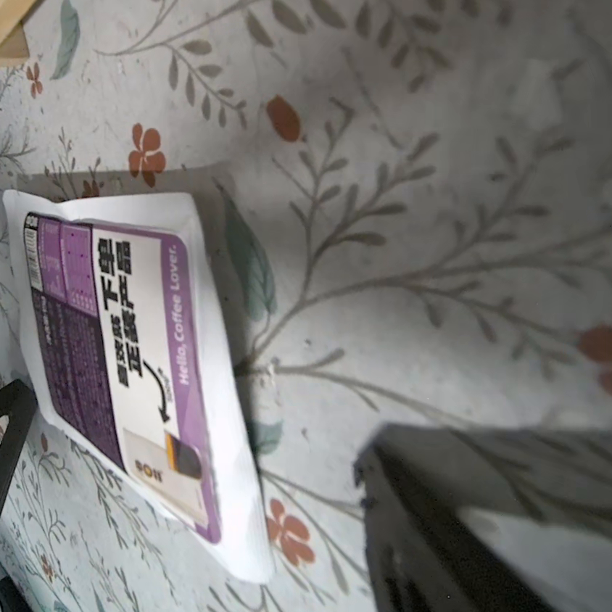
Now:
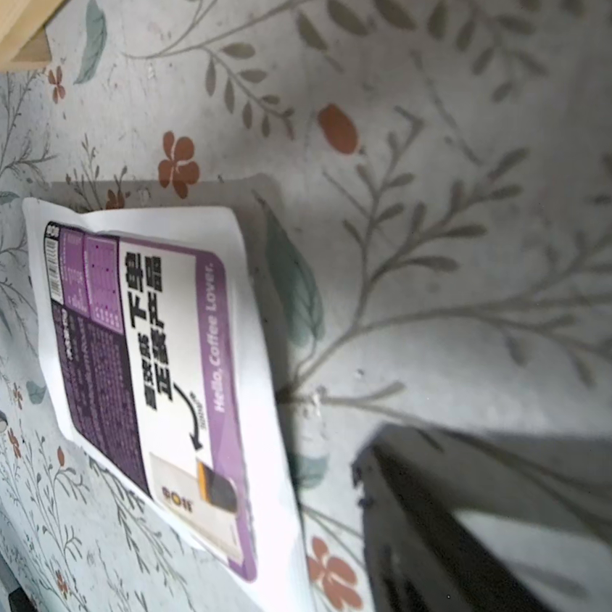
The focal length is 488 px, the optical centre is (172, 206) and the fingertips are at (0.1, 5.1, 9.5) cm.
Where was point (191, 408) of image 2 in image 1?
[159, 383]
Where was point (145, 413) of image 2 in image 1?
[118, 391]
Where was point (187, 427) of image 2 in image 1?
[156, 401]
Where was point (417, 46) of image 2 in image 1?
[347, 43]
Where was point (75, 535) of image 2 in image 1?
[59, 518]
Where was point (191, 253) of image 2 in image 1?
[157, 237]
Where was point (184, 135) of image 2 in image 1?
[151, 126]
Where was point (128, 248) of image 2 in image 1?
[101, 234]
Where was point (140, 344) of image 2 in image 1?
[112, 325]
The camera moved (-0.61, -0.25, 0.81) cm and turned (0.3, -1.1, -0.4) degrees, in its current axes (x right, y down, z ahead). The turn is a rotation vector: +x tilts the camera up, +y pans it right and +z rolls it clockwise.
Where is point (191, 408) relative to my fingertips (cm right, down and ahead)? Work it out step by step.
In image 1: (159, 383)
Lens distortion: small
Without the rotation = (159, 383) rotated by (-0.3, 1.1, 0.4) degrees = (167, 386)
Shift in x = 167 - 191 = -24 px
Pixels from centre = 167 - 172 = -5 px
Depth = (focal length · move right - pixels from centre · move ahead) / shift = (488 · (-0.61) - (-5) · 0.81) / (-24) = (-297.68 - (-4.05)) / (-24) = -293.63 / (-24) = 12.2 cm
Right of the camera ≈ 0.5 cm
Down from the camera ≈ 4.7 cm
From the fingertips = (right, down, depth) - fingertips = (0.5, 4.7, 12.2) - (0.1, 5.1, 9.5) = (0.4, -0.4, 2.7) cm
Between the fingers? no
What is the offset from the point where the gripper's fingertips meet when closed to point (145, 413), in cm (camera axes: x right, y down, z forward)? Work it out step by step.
In image 1: (118, 391)
Lens distortion: small
Without the rotation = (118, 391) rotated by (-0.3, 1.1, 0.4) degrees = (126, 393)
Shift in y = 393 - 413 = -20 px
Pixels from centre = 393 - 206 = 187 px
Depth = (focal length · move down - pixels from centre · move ahead) / shift = (488 · (-0.25) - 187 · 0.81) / (-20) = (-122 - 151.47) / (-20) = -273.47 / (-20) = 13.7 cm
Right of the camera ≈ -0.7 cm
Down from the camera ≈ 5.4 cm
From the fingertips = (right, down, depth) - fingertips = (-0.7, 5.4, 13.7) - (0.1, 5.1, 9.5) = (-0.8, 0.3, 4.2) cm
Between the fingers? no
